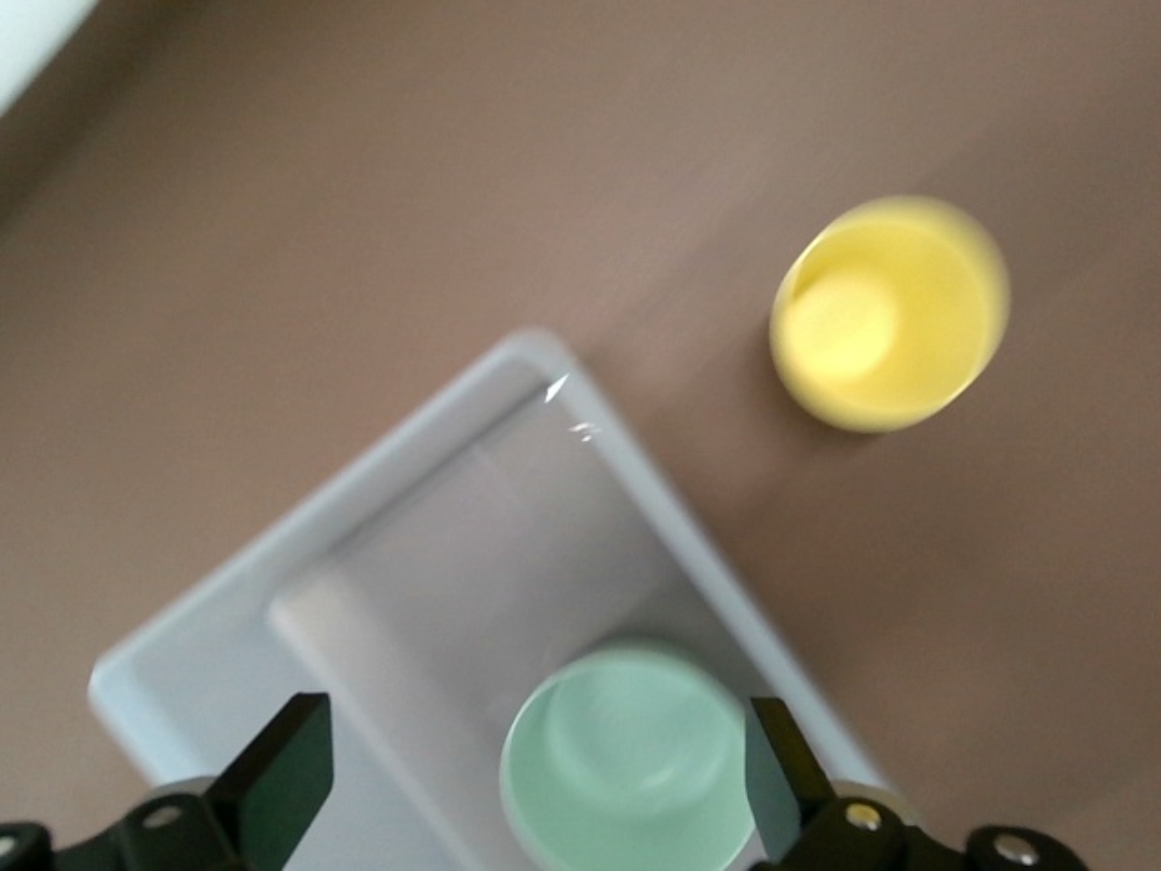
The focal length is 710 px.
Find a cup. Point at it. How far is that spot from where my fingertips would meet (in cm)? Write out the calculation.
Where the fingertips would meet: at (542, 709), depth ~ 16.4 cm
Cup: at (889, 318), depth ~ 32.5 cm
Ahead = object depth - fingertip depth = 32.5 - 16.4 = 16.1 cm
Right of the fingertips ~ 15.1 cm
Down from the fingertips ~ -12.0 cm
Straight-line distance = sqrt(ahead**2 + right**2 + down**2) = sqrt(16.1**2 + 15.1**2 + (-12.0)**2) = 25.1 cm
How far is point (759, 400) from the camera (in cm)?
34.0
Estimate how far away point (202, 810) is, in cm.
10.6
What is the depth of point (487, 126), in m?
0.338
